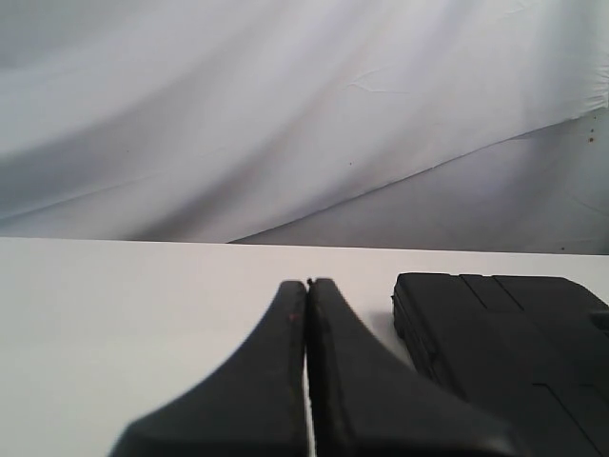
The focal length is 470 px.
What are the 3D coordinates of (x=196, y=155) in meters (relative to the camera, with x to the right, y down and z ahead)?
(-0.200, -0.097, 0.879)

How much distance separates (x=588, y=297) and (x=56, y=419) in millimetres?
526

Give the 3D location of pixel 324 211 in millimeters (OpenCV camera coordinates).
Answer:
(44, 9, 963)

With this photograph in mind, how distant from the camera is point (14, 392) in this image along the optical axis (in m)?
0.409

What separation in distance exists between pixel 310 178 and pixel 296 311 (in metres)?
0.836

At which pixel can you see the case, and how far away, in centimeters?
[514, 334], 43.4 centimeters

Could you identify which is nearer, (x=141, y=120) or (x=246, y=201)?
(x=141, y=120)

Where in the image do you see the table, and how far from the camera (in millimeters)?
[144,314], 531 millimeters

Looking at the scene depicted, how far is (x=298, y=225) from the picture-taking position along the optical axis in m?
0.967

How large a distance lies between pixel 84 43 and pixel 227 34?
0.244 m

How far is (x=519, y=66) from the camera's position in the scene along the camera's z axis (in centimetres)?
90.0

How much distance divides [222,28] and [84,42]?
9.28 inches

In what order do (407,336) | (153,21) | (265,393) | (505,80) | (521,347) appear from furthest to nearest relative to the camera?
(505,80) → (153,21) → (407,336) → (521,347) → (265,393)

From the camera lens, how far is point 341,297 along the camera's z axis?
0.103 metres

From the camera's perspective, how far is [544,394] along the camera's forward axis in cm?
35.9

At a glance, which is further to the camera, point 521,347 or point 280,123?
point 280,123

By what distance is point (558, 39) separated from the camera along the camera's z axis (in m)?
0.886

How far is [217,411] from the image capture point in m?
0.060

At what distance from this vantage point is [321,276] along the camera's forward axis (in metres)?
0.634
